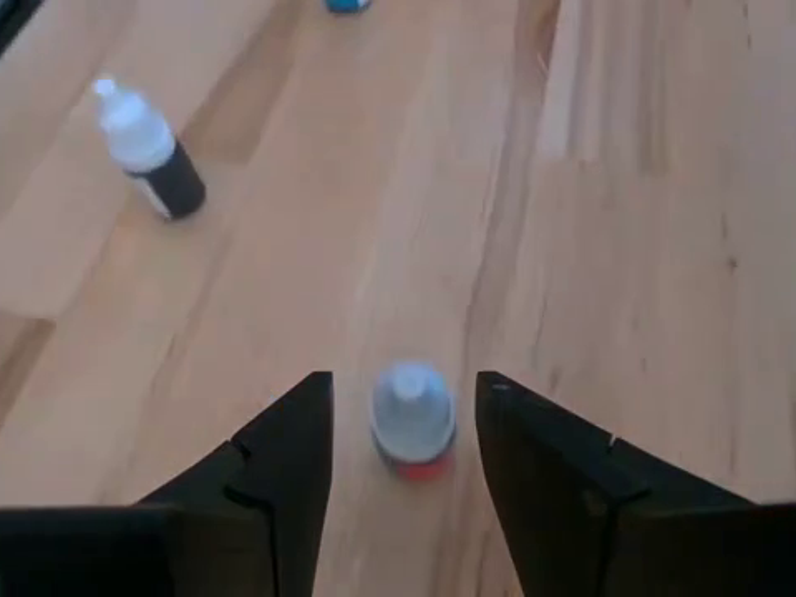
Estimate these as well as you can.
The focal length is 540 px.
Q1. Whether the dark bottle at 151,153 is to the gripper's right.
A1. No

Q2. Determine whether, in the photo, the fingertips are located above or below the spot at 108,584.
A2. Above

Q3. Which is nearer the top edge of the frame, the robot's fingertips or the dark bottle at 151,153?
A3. The dark bottle at 151,153

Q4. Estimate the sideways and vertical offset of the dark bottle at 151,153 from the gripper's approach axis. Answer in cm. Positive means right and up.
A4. -7.0, 4.1

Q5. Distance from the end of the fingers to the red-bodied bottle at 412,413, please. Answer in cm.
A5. 0.4

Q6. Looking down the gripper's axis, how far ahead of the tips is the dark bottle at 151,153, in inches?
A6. 2.5

